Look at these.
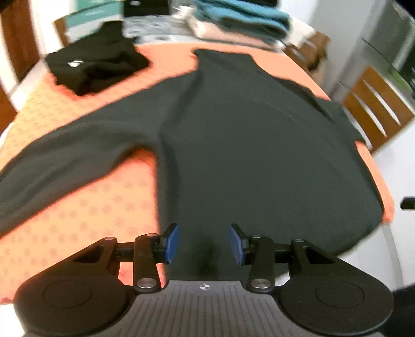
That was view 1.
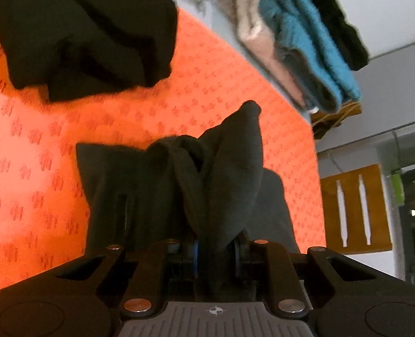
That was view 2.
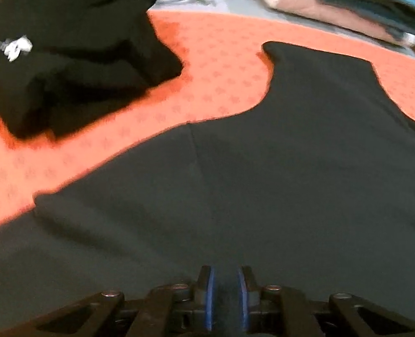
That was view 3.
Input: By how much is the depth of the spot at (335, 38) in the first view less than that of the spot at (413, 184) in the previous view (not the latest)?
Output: 62.7 cm
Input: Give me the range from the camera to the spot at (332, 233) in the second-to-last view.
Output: 109.7 cm
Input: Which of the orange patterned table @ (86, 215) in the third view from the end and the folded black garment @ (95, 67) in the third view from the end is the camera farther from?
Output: the folded black garment
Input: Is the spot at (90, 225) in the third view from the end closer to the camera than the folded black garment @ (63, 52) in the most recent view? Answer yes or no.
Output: yes
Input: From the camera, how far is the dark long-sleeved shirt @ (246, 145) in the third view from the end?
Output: 27.6 cm
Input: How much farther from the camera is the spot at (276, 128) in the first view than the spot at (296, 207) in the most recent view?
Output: 7.1 cm
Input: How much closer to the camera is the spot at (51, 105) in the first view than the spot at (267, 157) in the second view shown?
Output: 15.2 cm
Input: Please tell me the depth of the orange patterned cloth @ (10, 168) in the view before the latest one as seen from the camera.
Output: 14.9 cm
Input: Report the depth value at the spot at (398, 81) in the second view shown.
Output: 108.7 cm
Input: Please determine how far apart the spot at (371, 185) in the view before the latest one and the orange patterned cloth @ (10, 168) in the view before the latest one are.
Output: 128.5 cm
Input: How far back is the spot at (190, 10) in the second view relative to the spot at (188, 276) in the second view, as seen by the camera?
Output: 28.7 cm
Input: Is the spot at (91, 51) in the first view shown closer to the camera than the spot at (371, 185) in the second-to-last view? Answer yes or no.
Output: yes
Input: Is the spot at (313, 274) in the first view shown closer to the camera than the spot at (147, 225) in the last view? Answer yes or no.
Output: yes
